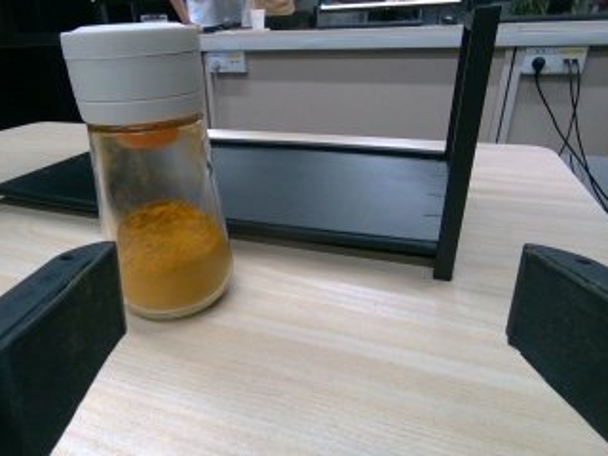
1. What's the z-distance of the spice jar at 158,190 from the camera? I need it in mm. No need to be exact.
227 millimetres
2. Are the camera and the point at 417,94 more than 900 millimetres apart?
yes
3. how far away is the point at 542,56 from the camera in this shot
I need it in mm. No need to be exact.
1390 millimetres
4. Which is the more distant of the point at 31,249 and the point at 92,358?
the point at 31,249
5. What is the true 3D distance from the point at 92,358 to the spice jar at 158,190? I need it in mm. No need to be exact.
161 millimetres
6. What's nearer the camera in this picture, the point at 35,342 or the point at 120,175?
the point at 35,342
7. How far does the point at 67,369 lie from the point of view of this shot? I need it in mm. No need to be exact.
68 millimetres
